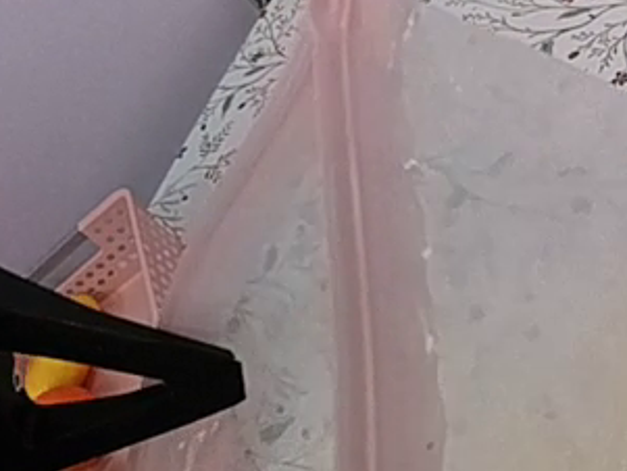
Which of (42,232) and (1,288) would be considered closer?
(1,288)

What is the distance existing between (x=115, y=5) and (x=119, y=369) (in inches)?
25.86

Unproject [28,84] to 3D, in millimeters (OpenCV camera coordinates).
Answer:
(-284, -156, 664)

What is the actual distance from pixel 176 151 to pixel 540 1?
1.451 feet

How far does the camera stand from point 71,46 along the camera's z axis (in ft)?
2.28

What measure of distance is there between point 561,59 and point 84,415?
482mm

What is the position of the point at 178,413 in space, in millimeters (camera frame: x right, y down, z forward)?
(-33, 42, 164)

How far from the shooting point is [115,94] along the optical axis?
743mm

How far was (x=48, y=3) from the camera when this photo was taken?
666 millimetres

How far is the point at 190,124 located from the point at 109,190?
132mm

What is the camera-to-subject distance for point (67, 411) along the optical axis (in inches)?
6.74

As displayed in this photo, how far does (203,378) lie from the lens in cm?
16.0

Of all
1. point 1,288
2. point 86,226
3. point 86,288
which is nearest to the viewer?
point 1,288

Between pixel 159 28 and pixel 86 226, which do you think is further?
pixel 159 28

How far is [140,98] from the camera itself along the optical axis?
0.77 metres

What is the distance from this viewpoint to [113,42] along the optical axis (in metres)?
0.73

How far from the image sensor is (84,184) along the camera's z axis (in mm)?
732
